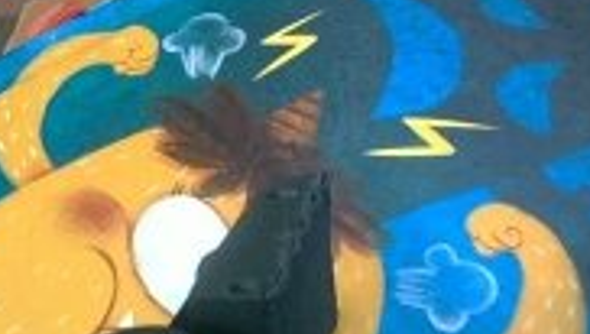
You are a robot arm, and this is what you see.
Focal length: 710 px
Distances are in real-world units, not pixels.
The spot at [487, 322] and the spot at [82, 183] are 7.7 cm apart.
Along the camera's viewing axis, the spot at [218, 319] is 7.0 cm out.
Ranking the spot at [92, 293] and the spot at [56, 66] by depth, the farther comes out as the spot at [56, 66].
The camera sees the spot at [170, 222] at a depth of 12.7 cm.
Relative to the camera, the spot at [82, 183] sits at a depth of 13.6 cm.
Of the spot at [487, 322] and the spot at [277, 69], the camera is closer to the spot at [487, 322].
